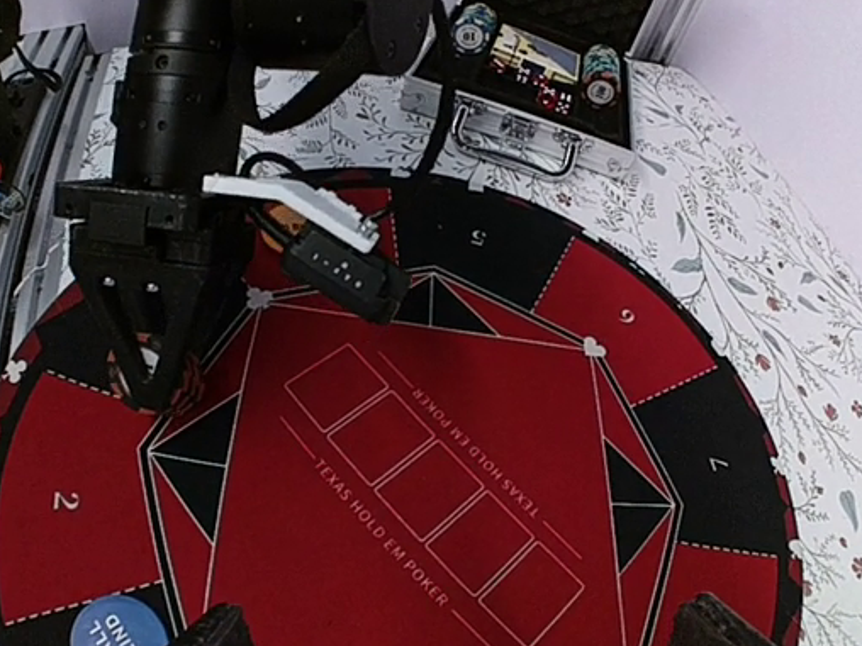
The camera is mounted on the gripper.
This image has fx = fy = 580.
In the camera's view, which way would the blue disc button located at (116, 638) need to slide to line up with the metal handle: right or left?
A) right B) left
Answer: A)
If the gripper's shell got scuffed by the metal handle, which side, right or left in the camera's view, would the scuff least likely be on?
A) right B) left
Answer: B)
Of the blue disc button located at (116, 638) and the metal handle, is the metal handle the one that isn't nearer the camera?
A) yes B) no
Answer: A)
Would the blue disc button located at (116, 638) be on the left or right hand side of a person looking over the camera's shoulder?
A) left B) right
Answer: A)
